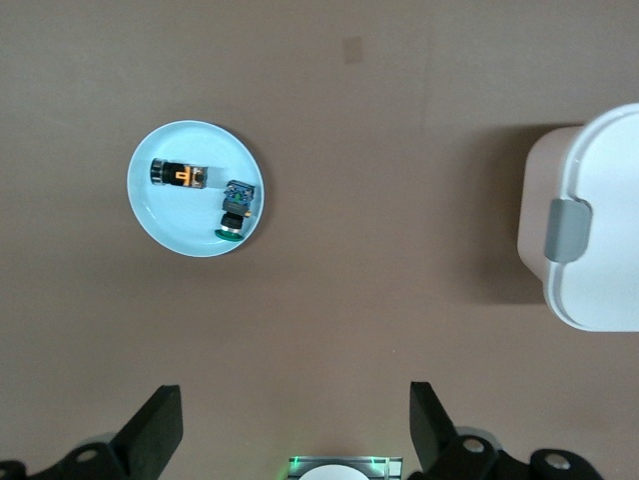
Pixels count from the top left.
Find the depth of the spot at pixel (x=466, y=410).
Looks like 63.7 centimeters.
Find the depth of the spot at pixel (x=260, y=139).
Looks like 51.8 centimeters.
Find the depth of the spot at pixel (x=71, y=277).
Looks like 58.1 centimeters.
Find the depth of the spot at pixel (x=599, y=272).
Looks like 40.0 centimeters.
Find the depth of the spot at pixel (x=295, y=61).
Looks like 48.8 centimeters.
